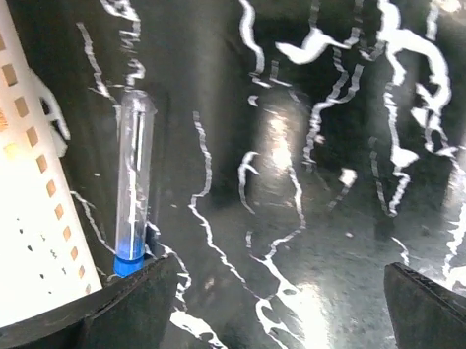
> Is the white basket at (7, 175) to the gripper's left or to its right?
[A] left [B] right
[A]
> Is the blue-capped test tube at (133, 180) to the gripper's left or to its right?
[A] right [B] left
[B]
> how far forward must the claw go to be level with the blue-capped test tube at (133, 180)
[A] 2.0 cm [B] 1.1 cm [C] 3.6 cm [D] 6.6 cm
[C]
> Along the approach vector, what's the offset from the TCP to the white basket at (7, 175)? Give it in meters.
0.018 m.
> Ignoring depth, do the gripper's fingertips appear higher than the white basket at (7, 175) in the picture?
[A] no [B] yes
[A]
